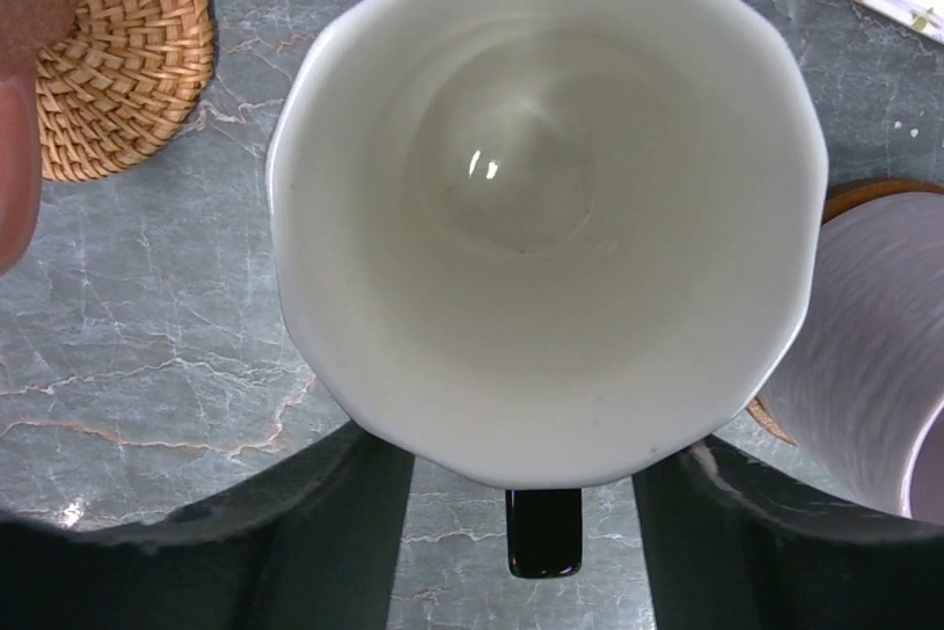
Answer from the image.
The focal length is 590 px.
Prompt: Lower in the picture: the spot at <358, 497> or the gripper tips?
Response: The spot at <358, 497>.

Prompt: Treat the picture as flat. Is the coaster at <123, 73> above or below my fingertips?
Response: Above.

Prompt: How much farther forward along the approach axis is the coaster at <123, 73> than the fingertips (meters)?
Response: 0.090

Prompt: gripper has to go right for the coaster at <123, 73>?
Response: No.

